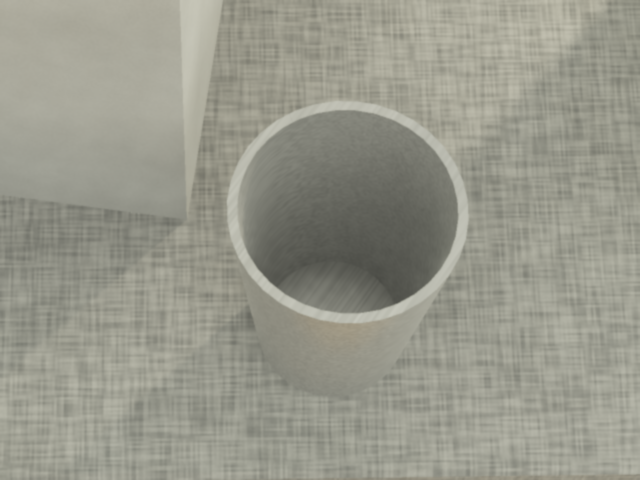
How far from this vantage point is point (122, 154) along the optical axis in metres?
0.704

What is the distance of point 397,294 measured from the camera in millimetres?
728

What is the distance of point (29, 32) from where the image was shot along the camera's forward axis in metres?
0.632

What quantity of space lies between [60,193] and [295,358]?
0.111 metres

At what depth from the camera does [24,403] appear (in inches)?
28.32

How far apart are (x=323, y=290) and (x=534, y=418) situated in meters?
0.084

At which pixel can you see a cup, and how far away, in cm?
(343, 239), 72.5 cm

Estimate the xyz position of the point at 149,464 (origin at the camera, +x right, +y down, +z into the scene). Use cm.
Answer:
(-5.6, 7.4, 71.3)

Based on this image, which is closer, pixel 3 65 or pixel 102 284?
pixel 3 65

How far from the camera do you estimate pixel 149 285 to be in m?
0.737

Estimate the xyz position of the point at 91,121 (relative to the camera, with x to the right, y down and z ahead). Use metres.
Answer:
(-0.072, -0.038, 0.683)

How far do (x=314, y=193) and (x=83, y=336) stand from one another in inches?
3.83

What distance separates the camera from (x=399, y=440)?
72.0 centimetres

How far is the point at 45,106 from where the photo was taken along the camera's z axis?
677 mm

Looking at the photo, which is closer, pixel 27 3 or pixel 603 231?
pixel 27 3

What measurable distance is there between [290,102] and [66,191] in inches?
3.45

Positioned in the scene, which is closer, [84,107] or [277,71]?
[84,107]

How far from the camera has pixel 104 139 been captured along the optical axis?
695 millimetres
